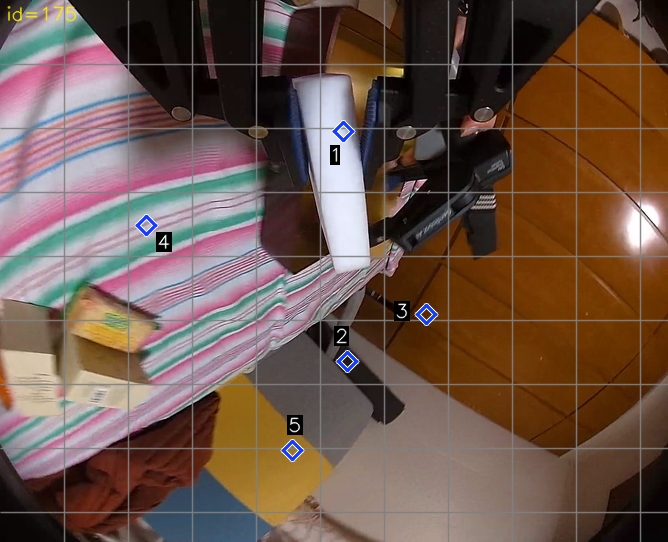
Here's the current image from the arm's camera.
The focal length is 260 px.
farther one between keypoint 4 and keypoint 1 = keypoint 4
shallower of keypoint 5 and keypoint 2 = keypoint 5
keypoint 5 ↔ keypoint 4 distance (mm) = 944
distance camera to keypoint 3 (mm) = 1303
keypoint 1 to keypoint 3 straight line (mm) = 1367
